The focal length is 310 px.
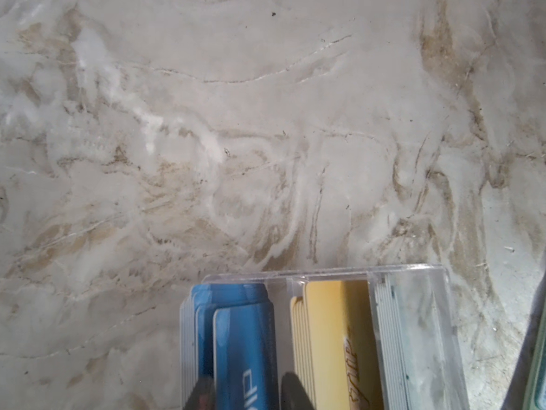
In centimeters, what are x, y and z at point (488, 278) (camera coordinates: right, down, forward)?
(11.5, 3.7, 17.9)

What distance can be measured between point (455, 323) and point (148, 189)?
18.9 centimetres

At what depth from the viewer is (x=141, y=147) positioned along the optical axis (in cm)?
19.9

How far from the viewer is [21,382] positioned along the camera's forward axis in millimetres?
166

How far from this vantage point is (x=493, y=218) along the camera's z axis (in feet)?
0.61

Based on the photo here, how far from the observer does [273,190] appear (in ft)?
0.63

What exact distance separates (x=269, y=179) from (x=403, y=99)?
3.78 inches

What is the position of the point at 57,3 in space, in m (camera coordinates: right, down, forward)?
(-0.162, -0.140, 0.226)

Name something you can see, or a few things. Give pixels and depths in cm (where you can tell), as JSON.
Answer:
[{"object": "dark blue card", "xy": [244, 343], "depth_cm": 10.2}, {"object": "clear stand", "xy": [430, 359]}]

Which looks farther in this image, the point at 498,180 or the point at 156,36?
the point at 156,36

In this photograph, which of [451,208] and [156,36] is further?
[156,36]

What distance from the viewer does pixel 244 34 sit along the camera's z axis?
0.714 ft

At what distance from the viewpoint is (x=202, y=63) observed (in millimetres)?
213

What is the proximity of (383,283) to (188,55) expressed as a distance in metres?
0.18

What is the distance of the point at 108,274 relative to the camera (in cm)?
18.0

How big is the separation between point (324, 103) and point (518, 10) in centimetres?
13.5

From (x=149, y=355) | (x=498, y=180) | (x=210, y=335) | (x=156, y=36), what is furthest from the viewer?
(x=156, y=36)

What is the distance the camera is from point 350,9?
22.1cm
